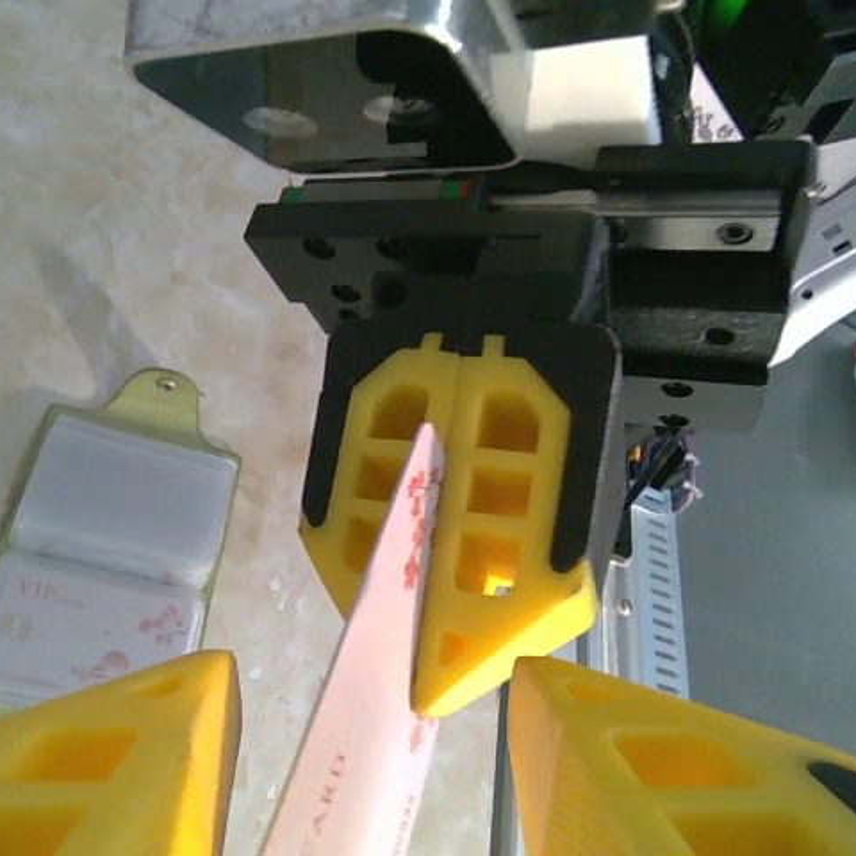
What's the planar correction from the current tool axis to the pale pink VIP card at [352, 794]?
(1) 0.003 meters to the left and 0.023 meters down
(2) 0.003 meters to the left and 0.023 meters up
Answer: 1
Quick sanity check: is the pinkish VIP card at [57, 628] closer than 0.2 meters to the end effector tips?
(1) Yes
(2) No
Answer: 2
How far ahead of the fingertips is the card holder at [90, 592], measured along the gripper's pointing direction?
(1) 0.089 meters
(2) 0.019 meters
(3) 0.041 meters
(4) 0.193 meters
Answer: 4
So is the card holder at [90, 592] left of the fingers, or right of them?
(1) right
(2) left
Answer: 2
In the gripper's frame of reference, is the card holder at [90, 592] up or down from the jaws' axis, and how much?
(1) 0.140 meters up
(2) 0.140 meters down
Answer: 2
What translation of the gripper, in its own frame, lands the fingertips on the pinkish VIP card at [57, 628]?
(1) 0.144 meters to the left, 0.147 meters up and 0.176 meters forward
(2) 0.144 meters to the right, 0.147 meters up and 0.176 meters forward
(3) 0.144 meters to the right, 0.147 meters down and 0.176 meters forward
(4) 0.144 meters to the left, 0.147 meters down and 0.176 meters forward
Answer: 4
